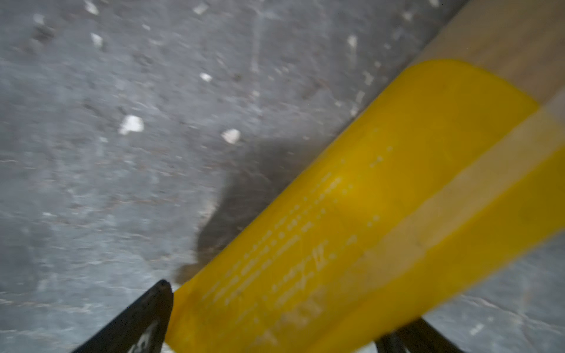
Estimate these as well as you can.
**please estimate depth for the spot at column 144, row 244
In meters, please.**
0.112 m

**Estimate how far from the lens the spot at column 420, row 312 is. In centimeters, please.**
6.5 cm

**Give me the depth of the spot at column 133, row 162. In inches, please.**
4.1 in

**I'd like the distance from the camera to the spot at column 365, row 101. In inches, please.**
3.4 in

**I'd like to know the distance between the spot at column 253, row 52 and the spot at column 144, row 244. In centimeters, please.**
11.1 cm

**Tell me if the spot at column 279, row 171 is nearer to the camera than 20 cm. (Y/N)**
Y

